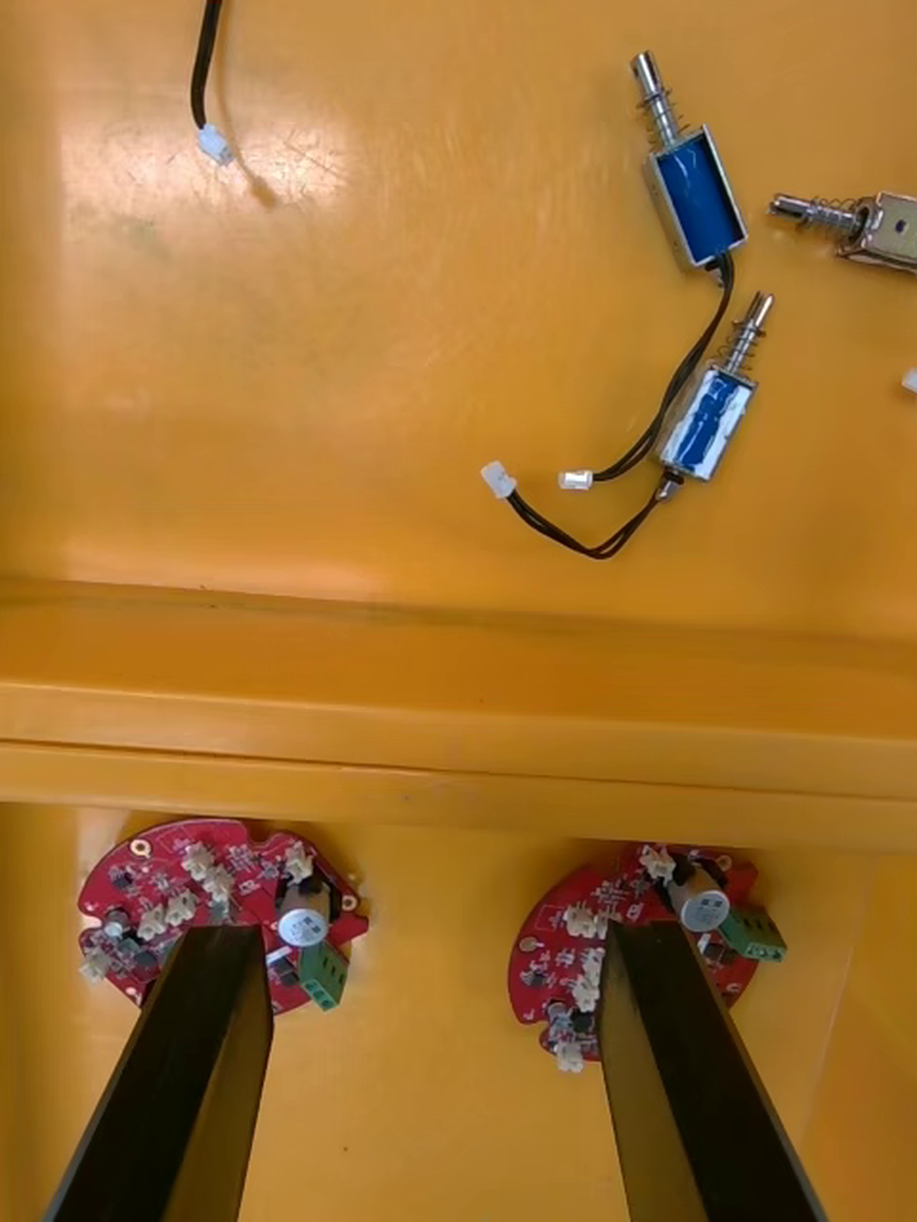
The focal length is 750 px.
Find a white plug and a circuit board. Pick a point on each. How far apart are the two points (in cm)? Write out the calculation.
White plug: at (209, 138), depth ≈ 17.0 cm
Circuit board: at (151, 884), depth ≈ 24.4 cm
Difference in the image plane ≈ 20.4 cm
Depth difference = 24.4 − 17.0 = 7.4 cm
Total distance = √(difference in the image plane² + depth difference²) = √(20.4² + 7.4²) = 21.7 cm
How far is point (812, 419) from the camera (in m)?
0.215
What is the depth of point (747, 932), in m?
0.244
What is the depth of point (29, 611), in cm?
20.7
